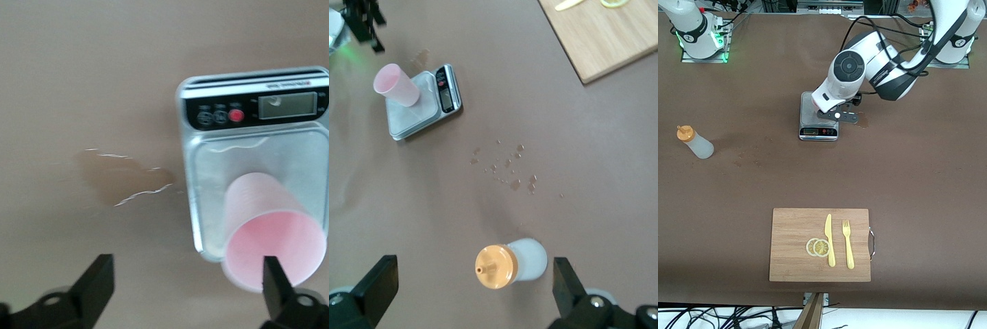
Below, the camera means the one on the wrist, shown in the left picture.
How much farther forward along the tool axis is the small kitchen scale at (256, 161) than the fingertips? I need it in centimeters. 11.7 centimeters.
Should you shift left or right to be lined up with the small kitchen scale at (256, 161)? Right.
